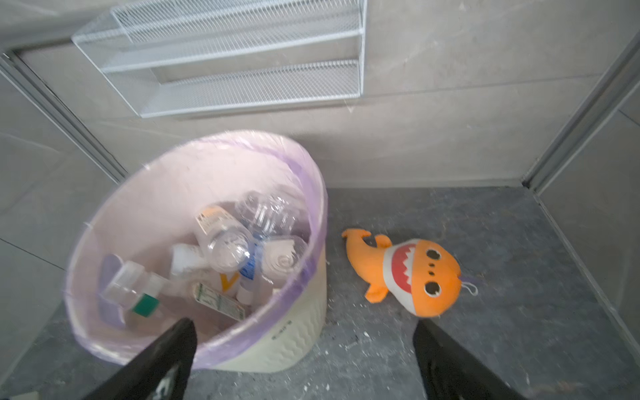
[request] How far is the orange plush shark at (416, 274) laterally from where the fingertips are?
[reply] From here, 7.2 inches to the right.
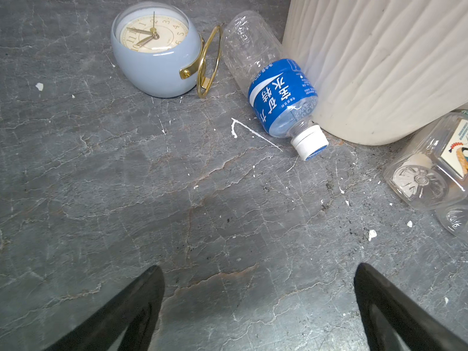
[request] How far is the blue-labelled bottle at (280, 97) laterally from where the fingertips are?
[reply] From here, 0.8 inches to the right.
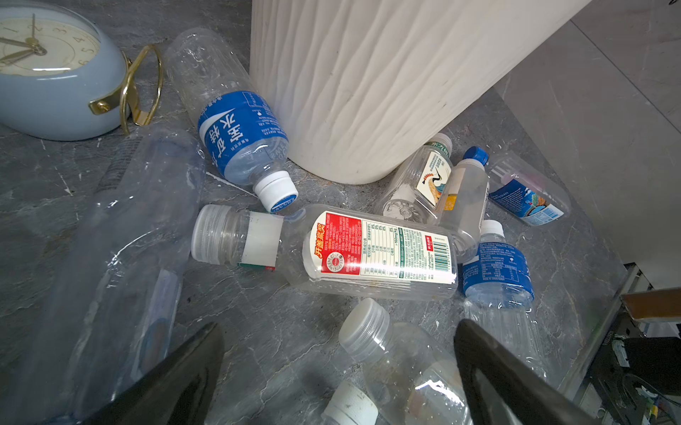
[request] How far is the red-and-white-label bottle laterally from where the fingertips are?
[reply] From here, 0.9 inches to the right.
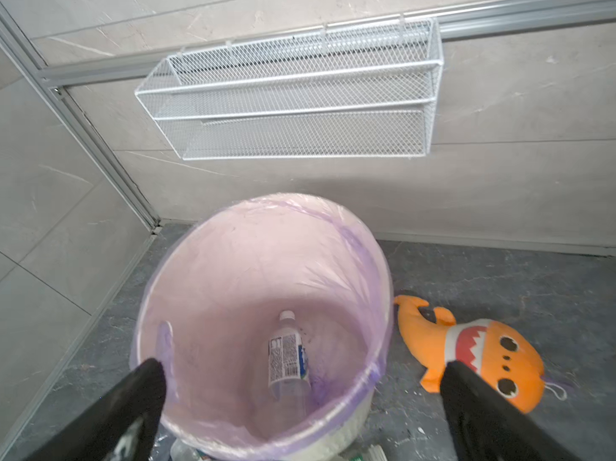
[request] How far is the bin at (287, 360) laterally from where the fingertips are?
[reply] From here, 0.9 inches to the left.
